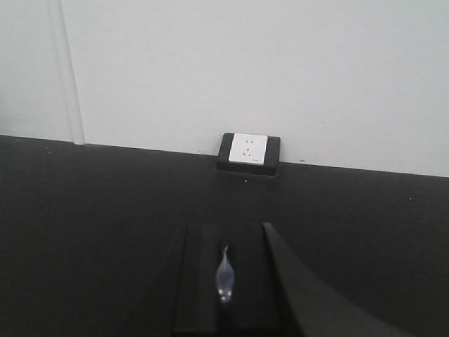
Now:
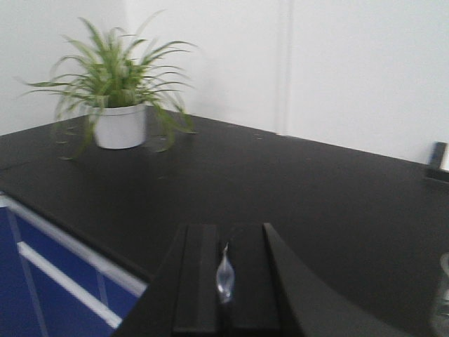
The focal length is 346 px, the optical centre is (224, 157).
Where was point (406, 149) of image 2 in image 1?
[201, 143]
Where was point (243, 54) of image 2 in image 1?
[13, 53]
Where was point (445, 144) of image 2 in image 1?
[233, 135]
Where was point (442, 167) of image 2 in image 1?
[230, 158]
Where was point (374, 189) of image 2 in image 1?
[164, 192]
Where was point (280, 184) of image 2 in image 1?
[56, 207]
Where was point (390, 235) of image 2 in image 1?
[166, 245]
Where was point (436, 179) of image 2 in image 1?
[226, 170]
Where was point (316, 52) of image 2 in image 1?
[94, 48]
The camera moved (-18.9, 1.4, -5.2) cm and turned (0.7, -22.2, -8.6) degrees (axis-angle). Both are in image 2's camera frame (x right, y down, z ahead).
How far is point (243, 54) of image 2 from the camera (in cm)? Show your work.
In image 1: (13, 53)
Lens distortion: small
With the camera's turn undone = (13, 53) rotated by (-0.7, 22.2, 8.6) degrees = (183, 54)
Disparity in x = 183 - 243 = -60 px
Pixels from centre = 183 - 224 = -41 px
Depth = (focal length * move right - pixels from centre * move ahead) / disparity = (346 * (-18.9) - (-41) * (-5.2)) / (-60) = (-6539.4 - 213.2) / (-60) = -6752.6 / (-60) = 112.5 cm
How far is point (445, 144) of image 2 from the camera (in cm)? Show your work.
In image 1: (233, 135)
Lens distortion: small
With the camera's turn undone = (233, 135) rotated by (-0.7, 22.2, 8.6) degrees = (379, 150)
Disparity in x = 379 - 445 = -66 px
Pixels from centre = 379 - 224 = 155 px
Depth = (focal length * move right - pixels from centre * move ahead) / disparity = (346 * (-18.9) - 155 * (-5.2)) / (-66) = (-6539.4 - (-806)) / (-66) = -5733.4 / (-66) = 86.9 cm
